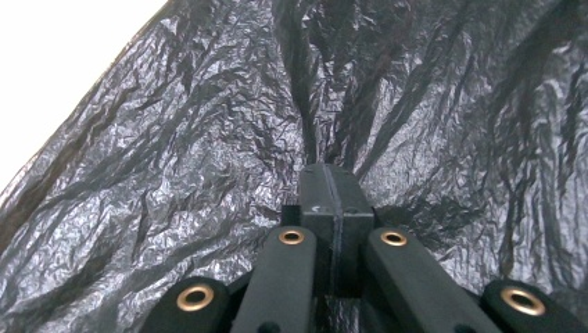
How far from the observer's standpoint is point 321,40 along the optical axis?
157 mm

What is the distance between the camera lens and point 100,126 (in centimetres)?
14.0

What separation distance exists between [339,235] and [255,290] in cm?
3.0

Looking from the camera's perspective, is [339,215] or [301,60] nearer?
[339,215]

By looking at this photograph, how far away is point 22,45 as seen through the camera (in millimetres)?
155

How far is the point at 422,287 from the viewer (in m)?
0.057

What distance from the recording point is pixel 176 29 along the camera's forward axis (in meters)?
0.158

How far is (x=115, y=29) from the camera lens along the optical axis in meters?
0.160

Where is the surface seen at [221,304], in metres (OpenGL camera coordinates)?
(-0.014, -0.026, -0.056)

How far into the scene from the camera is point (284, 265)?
64 millimetres

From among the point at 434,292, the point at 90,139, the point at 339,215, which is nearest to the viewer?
the point at 434,292

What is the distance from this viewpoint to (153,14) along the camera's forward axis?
0.527 ft

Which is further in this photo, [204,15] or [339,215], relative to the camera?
[204,15]

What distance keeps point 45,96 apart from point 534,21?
251mm

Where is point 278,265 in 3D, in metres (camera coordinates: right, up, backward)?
(-0.003, -0.021, -0.064)

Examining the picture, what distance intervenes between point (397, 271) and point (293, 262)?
2.2 cm

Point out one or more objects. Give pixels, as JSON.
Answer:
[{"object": "bag", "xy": [172, 139]}]

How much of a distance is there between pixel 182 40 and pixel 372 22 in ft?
0.335
